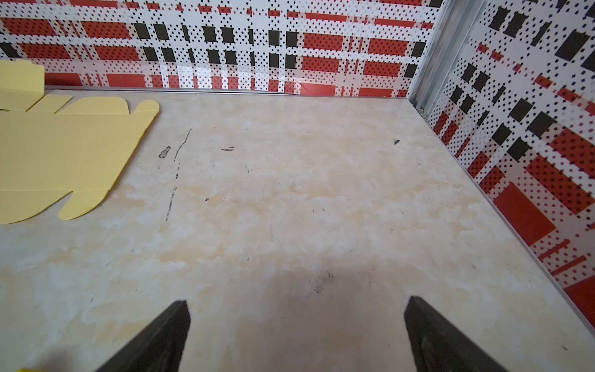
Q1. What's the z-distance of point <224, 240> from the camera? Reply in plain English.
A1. Roughly 202 mm.

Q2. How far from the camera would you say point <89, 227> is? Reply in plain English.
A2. Point <89, 227> sits about 201 mm away.

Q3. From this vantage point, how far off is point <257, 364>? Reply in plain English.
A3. The depth is 146 mm.

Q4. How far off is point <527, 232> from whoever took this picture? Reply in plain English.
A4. Around 278 mm.

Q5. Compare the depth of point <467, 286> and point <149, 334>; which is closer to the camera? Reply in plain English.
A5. Point <149, 334> is in front.

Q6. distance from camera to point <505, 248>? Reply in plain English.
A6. Estimated at 217 mm.

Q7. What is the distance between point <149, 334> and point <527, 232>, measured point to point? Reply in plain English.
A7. approx 389 mm

